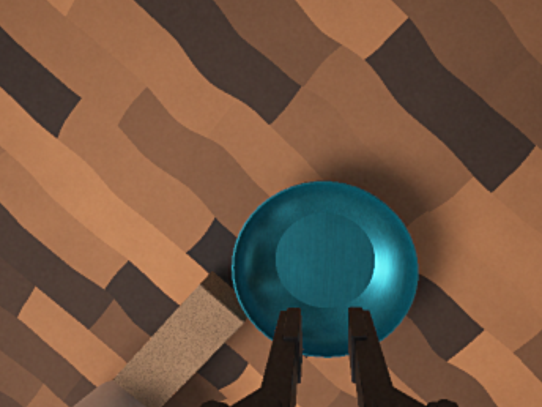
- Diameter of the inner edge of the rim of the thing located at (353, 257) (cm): 12.1
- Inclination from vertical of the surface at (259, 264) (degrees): 58
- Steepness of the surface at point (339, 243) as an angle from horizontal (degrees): 0
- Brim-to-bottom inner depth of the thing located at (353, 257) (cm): 2.7
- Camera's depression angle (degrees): 76
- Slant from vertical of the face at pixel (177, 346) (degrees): 90
